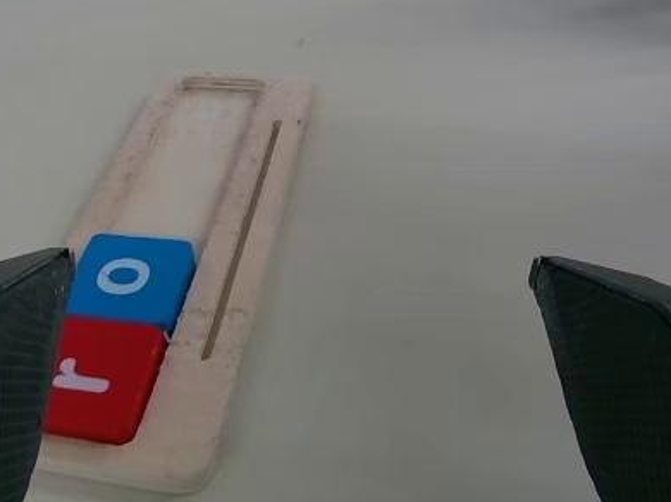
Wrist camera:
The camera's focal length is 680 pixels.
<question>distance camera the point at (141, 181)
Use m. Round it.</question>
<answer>0.22 m</answer>
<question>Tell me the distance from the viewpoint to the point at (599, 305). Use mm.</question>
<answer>89 mm</answer>
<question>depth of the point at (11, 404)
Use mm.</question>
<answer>73 mm</answer>
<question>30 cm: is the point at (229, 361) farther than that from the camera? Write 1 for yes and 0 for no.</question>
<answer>0</answer>
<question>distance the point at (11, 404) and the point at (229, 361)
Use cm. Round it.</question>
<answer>10 cm</answer>
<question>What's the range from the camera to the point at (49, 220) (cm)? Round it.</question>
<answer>21 cm</answer>
